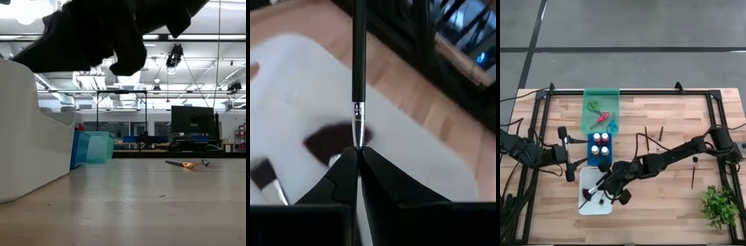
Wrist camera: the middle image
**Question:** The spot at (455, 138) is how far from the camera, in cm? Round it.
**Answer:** 35 centimeters

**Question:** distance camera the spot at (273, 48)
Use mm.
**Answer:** 161 millimeters

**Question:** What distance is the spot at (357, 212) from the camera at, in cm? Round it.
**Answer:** 20 centimeters

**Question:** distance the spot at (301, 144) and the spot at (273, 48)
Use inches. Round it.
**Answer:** 4 inches

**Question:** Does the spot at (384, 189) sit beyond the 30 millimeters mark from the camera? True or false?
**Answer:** True

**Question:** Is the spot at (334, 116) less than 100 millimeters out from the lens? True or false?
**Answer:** False

